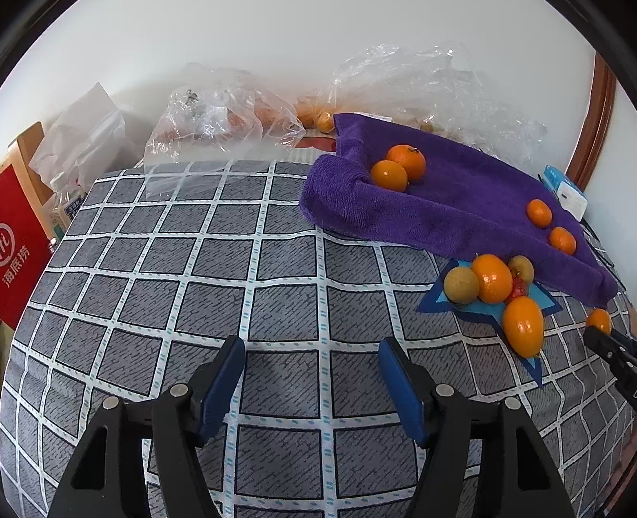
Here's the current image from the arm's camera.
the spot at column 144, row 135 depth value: 39.5 cm.
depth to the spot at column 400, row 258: 16.7 cm.
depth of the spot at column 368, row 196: 15.8 cm.
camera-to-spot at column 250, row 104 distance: 25.0 cm.
